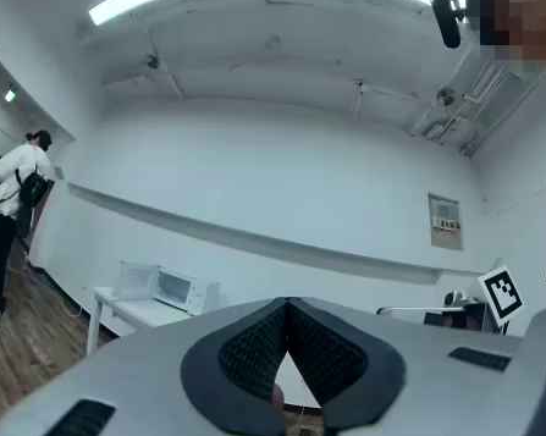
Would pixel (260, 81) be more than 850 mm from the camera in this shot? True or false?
True
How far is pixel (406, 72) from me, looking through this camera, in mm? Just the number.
1342
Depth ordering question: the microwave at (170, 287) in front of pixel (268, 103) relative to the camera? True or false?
True
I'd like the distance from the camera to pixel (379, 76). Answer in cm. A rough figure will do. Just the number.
151
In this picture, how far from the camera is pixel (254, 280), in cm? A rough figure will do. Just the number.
159
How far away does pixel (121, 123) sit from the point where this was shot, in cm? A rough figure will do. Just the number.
227
